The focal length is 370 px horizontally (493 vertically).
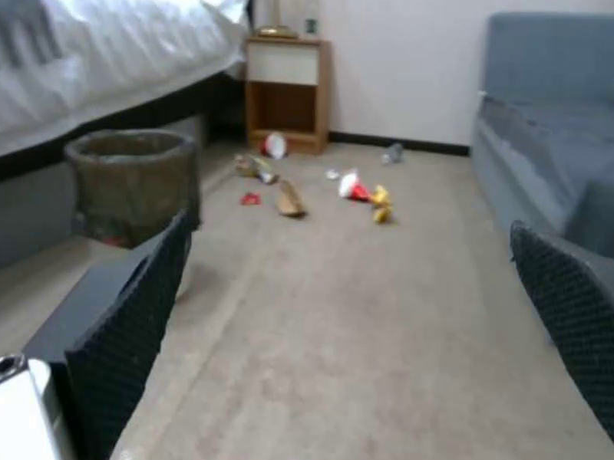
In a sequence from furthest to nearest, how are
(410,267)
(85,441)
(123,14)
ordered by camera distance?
(123,14)
(410,267)
(85,441)

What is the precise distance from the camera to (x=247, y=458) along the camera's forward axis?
527mm

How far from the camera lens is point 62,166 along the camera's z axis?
3.395ft

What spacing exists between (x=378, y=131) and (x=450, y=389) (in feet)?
5.233

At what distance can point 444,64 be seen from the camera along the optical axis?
191.1cm

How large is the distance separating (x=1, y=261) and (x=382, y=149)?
65.22 inches

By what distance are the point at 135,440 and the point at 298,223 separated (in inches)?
29.48

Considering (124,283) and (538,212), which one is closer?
(124,283)

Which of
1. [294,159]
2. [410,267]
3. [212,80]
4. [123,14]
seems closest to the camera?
[410,267]

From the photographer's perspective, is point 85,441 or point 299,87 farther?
point 299,87

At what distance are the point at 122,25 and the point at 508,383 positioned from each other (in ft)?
3.883

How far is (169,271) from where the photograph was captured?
10.6 centimetres

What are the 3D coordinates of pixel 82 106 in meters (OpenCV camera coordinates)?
(-0.574, -0.238, 0.986)

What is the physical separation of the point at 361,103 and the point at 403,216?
924 mm

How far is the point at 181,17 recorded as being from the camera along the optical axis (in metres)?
1.375

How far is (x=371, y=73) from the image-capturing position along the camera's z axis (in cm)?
201.3

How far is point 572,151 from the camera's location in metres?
0.723

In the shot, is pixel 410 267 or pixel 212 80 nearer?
pixel 410 267

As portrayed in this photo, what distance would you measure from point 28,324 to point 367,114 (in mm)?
1709

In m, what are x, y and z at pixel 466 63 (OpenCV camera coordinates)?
(0.816, -0.642, 1.884)

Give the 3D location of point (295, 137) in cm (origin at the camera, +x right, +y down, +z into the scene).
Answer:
(-5.9, -35.7, 193.9)

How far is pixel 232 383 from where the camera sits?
2.137 feet

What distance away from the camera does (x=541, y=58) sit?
162.1cm
